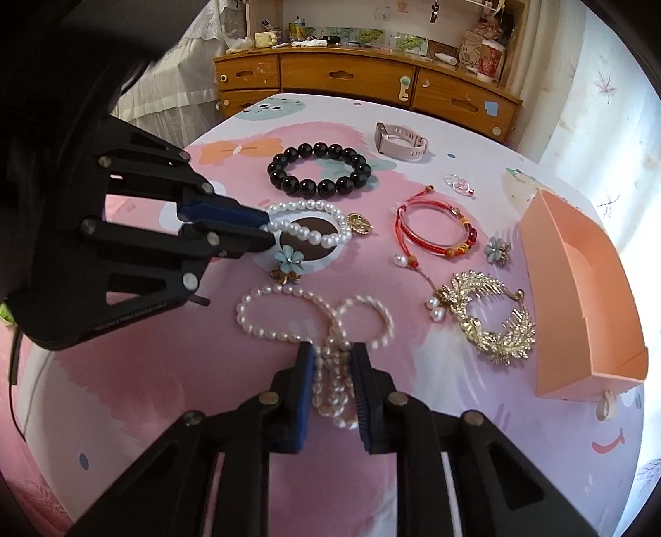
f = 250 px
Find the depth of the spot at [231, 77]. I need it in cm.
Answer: Around 73.5 cm
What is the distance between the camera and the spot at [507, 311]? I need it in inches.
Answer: Around 5.8 in
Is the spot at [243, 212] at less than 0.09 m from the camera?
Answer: No
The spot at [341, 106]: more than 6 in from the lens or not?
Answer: Yes
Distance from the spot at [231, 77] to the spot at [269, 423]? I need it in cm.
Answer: Around 120.4 cm
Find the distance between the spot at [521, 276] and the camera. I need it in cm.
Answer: Around 16.4 cm
